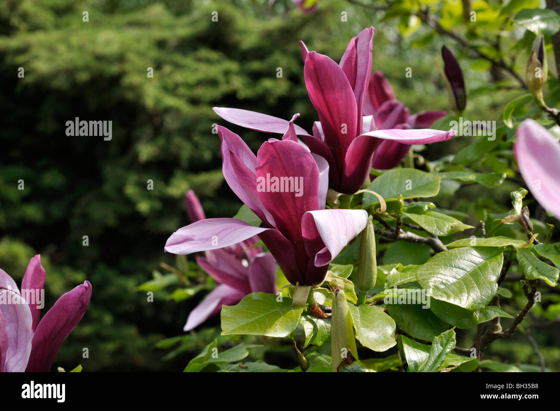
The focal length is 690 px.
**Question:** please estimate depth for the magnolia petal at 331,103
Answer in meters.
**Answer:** About 0.466 meters.

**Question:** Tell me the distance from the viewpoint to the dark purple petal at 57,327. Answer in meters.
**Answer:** About 0.464 meters.

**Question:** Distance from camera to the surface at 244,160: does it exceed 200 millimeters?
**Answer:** Yes.

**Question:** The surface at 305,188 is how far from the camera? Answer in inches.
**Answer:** About 16.7 inches.

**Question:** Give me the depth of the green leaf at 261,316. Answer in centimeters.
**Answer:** About 43.1 centimeters.

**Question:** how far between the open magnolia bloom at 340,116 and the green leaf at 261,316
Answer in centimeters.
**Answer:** About 14.8 centimeters.

